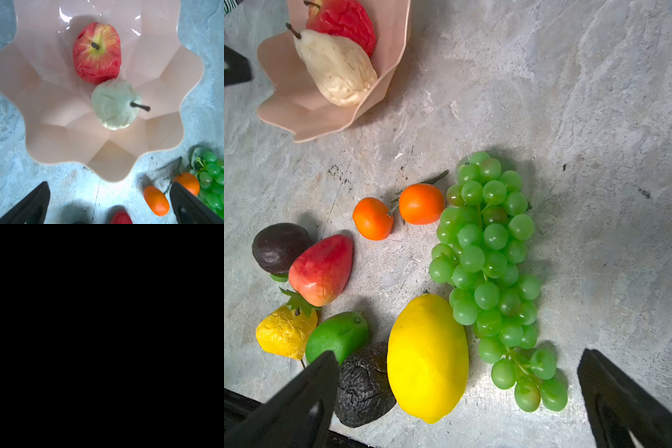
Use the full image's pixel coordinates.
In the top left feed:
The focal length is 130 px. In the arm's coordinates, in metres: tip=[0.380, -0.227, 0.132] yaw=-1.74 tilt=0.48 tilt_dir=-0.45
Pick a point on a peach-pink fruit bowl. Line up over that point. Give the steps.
Peach-pink fruit bowl: at (10, 77)
Where the gripper would land: (100, 154)
Error right in the image ≈ -0.102 m
Error up in the image ≈ 0.090 m
Image right, in the arm's axes = (cos(yaw), sin(yaw)) = (cos(-1.74), sin(-1.74)) = (-0.168, -0.986)
Image up, in the arm's axes = (-sin(yaw), cos(yaw)) = (0.986, -0.168)
Move = error right * image right + error up * image up = -0.102 * (-0.168, -0.986) + 0.090 * (0.986, -0.168) = (0.106, 0.085) m
Goal = tip + move = (0.380, -0.227) + (0.106, 0.085) = (0.486, -0.142) m
Length of the move = sqrt(0.106^2 + 0.085^2) = 0.136 m
Lined up before the move (within 0.02 m)? 0.136 >= 0.02, so no
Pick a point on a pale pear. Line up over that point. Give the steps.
Pale pear: at (116, 104)
Where the gripper would land: (100, 154)
Error right in the image ≈ 0.015 m
Error up in the image ≈ 0.060 m
Image right, in the arm's axes = (cos(yaw), sin(yaw)) = (cos(-1.74), sin(-1.74)) = (-0.168, -0.986)
Image up, in the arm's axes = (-sin(yaw), cos(yaw)) = (0.986, -0.168)
Move = error right * image right + error up * image up = 0.015 * (-0.168, -0.986) + 0.060 * (0.986, -0.168) = (0.057, -0.025) m
Goal = tip + move = (0.380, -0.227) + (0.057, -0.025) = (0.437, -0.252) m
Length of the move = sqrt(0.057^2 + (-0.025)^2) = 0.062 m
Lined up before the move (within 0.02 m)? 0.062 >= 0.02, so no
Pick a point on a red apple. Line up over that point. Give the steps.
Red apple: at (97, 53)
Where the gripper would land: (100, 154)
Error right in the image ≈ -0.006 m
Error up in the image ≈ 0.116 m
Image right, in the arm's axes = (cos(yaw), sin(yaw)) = (cos(-1.74), sin(-1.74)) = (-0.168, -0.986)
Image up, in the arm's axes = (-sin(yaw), cos(yaw)) = (0.986, -0.168)
Move = error right * image right + error up * image up = -0.006 * (-0.168, -0.986) + 0.116 * (0.986, -0.168) = (0.115, -0.014) m
Goal = tip + move = (0.380, -0.227) + (0.115, -0.014) = (0.495, -0.241) m
Length of the move = sqrt(0.115^2 + (-0.014)^2) = 0.116 m
Lined up before the move (within 0.02 m)? 0.116 >= 0.02, so no
